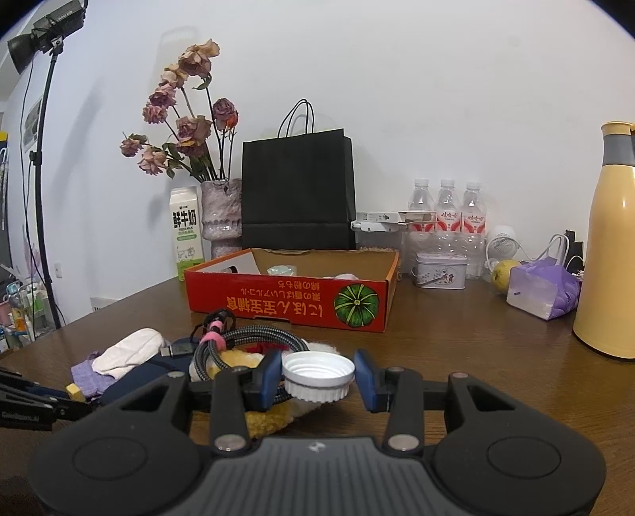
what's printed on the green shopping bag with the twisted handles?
the shopping bag with handles is black, not green, and no print shows on it.
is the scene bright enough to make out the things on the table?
yes, it's well lit and the things on the table are easy to see.
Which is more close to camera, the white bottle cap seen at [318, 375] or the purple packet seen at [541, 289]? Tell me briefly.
It looks like the white bottle cap is nearer.
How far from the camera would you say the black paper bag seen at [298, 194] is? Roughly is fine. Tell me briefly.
614 millimeters, roughly.
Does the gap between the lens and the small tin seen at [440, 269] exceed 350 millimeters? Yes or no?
Yes.
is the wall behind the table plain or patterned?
plain
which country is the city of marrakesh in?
morocco
